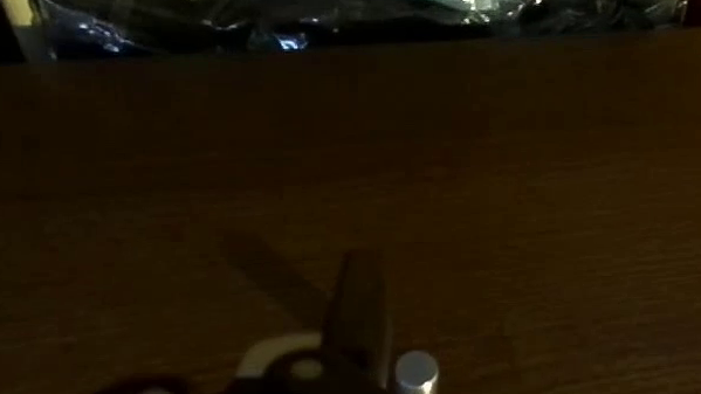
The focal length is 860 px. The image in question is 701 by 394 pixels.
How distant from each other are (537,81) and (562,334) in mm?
120

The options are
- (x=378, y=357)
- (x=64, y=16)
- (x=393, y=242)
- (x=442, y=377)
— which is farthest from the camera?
(x=64, y=16)

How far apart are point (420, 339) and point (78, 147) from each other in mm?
145

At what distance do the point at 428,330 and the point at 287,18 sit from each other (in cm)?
16.8

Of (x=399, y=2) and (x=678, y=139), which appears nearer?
(x=678, y=139)

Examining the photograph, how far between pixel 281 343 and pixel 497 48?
0.529 ft

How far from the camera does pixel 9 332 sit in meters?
0.266

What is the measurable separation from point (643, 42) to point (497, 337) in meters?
0.164

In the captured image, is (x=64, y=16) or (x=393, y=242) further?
(x=64, y=16)

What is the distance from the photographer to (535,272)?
0.271m

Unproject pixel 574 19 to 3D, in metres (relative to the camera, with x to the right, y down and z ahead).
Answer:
(0.102, -0.081, 0.381)

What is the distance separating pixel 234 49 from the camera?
1.215ft

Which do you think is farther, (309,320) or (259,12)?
(259,12)

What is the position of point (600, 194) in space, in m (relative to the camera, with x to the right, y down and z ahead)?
(0.088, -0.001, 0.293)

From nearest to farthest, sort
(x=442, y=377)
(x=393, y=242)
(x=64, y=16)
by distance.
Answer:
(x=442, y=377)
(x=393, y=242)
(x=64, y=16)

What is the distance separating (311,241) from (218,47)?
12.3 centimetres

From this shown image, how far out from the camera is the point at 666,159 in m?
0.303

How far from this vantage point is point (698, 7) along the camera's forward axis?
0.405m

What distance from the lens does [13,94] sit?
13.41 inches

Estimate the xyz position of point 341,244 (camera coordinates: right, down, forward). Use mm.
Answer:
(-2, 16, 283)

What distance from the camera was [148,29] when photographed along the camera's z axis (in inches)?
14.44

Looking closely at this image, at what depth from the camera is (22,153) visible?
0.318m

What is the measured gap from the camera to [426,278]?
27.2 cm
